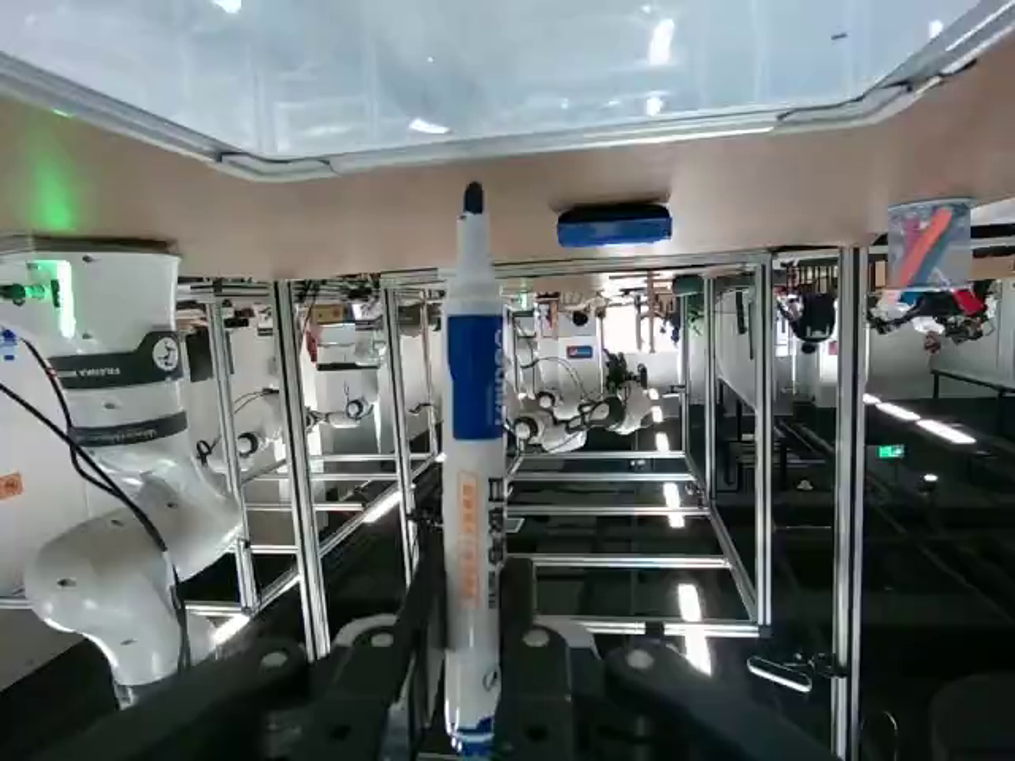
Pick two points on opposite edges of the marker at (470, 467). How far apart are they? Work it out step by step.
Actual size ≈ 1.3 cm
Edge pixels: (443, 467), (505, 467)
Size in the image = 505 − 443 = 62 px
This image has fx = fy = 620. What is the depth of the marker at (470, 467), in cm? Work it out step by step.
Distance = focal length × actual size / size in the image = 620 × 1.3 / 62 = 13.0 cm
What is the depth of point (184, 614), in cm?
70.2
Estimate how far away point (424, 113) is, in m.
0.244
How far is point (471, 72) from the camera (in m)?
0.206
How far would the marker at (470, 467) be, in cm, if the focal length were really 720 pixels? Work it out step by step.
Distance = focal length × actual size / size in the image = 720 × 1.3 / 62 = 15.1 cm
